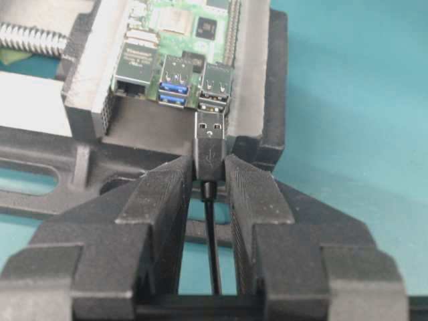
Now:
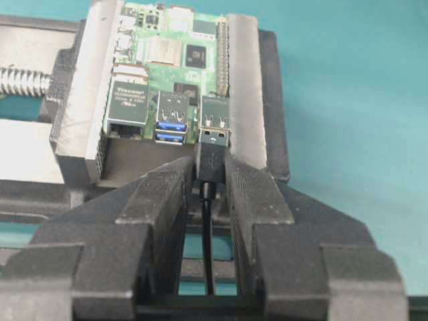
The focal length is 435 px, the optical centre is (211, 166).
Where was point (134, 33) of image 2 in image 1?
[150, 2]
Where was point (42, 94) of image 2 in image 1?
[59, 53]
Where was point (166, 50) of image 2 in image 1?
[178, 20]
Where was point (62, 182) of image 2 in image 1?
[70, 135]
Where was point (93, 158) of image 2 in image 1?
[99, 112]
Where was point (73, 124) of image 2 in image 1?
[84, 80]
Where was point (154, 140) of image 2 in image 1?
[158, 101]
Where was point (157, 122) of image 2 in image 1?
[161, 83]
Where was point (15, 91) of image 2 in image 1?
[34, 49]
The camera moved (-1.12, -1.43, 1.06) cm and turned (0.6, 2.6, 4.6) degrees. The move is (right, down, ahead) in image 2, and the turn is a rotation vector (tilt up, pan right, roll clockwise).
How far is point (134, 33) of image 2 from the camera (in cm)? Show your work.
In image 1: (150, 2)
Lens distortion: small
Without the rotation = (150, 2) rotated by (-0.6, -2.6, -4.6) degrees = (117, 12)
Disparity in y = 12 - 33 = -21 px
Pixels from centre = 12 - 166 = -154 px
Depth = (focal length × move down - pixels from centre × move ahead) / disparity = (435 × (-1.43) - (-154) × 1.06) / (-21) = (-622.05 - (-163.24)) / (-21) = -458.81 / (-21) = 21.8 cm
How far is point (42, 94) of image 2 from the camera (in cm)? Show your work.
In image 1: (59, 53)
Lens distortion: small
Without the rotation = (59, 53) rotated by (-0.6, -2.6, -4.6) degrees = (28, 69)
Disparity in y = 69 - 94 = -25 px
Pixels from centre = 69 - 166 = -97 px
Depth = (focal length × move down - pixels from centre × move ahead) / disparity = (435 × (-1.43) - (-97) × 1.06) / (-25) = (-622.05 - (-102.82)) / (-25) = -519.23 / (-25) = 20.8 cm
